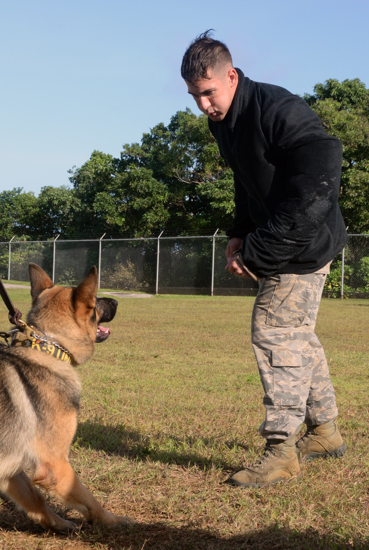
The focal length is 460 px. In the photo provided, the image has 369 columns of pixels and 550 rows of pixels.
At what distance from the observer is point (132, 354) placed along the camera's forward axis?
6906mm

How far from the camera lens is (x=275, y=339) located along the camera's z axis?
283 centimetres

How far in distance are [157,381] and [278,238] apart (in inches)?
125

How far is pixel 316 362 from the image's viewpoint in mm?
3133

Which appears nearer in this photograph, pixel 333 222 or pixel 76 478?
pixel 76 478

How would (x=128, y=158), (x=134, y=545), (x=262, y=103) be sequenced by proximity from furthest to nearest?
(x=128, y=158)
(x=262, y=103)
(x=134, y=545)

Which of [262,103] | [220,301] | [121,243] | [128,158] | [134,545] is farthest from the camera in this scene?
[128,158]

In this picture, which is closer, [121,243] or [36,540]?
[36,540]

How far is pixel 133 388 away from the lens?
501cm

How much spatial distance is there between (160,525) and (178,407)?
1928 mm

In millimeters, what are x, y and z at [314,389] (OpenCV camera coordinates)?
(899, 791, 3143)

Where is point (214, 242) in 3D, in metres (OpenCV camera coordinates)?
(1.32, -1.43, 20.25)

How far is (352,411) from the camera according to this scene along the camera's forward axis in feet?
14.1

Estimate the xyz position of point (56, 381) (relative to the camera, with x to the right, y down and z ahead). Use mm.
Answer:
(-709, 589, 2521)

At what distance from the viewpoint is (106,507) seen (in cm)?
261

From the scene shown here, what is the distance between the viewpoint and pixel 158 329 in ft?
31.5

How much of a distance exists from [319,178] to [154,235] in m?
24.3

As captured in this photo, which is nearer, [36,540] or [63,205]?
[36,540]

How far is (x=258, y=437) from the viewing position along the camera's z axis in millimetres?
3650

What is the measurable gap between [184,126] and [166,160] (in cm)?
290

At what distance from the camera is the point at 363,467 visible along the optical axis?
3.06 meters

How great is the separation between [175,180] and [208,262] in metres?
8.71

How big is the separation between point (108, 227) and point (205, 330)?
66.1 feet
